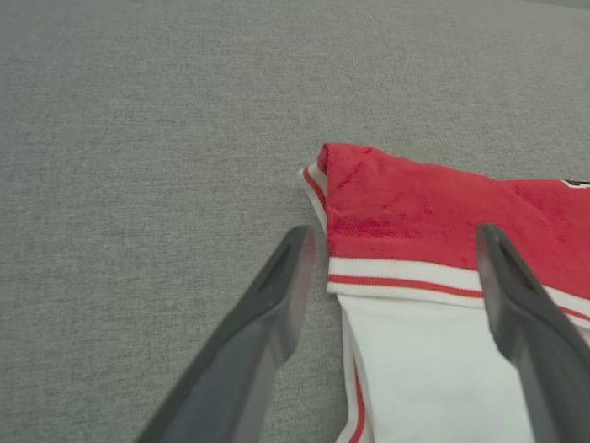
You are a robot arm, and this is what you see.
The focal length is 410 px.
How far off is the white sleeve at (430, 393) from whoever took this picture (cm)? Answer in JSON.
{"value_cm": 15.6}
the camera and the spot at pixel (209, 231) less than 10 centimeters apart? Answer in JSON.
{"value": false}
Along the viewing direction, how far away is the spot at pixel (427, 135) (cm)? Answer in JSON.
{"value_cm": 24.4}
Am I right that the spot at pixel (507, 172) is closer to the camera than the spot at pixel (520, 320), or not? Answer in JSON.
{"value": false}
